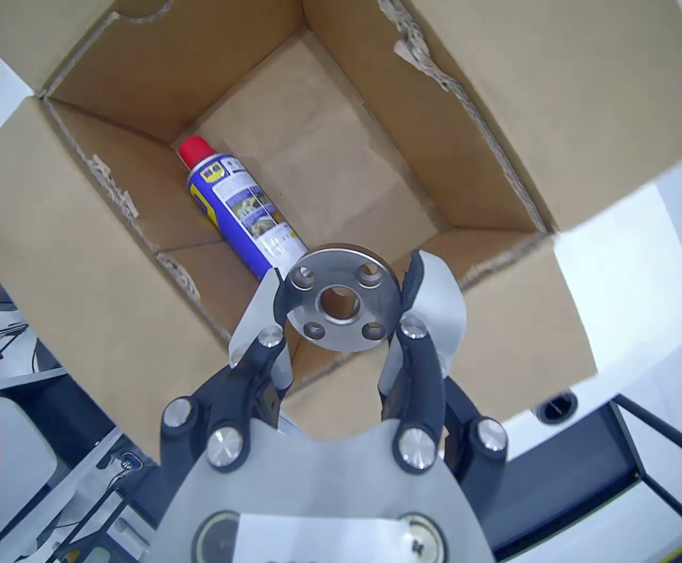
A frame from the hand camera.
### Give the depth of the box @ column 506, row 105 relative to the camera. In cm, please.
13.6 centimeters

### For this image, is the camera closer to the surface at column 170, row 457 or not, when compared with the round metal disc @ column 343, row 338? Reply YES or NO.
YES

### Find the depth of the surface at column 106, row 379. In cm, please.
19.2 centimeters

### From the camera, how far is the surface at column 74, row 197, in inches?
6.7 inches

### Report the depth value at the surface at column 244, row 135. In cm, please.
30.3 centimeters

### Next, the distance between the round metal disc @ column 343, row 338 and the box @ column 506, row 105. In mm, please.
160 millimeters

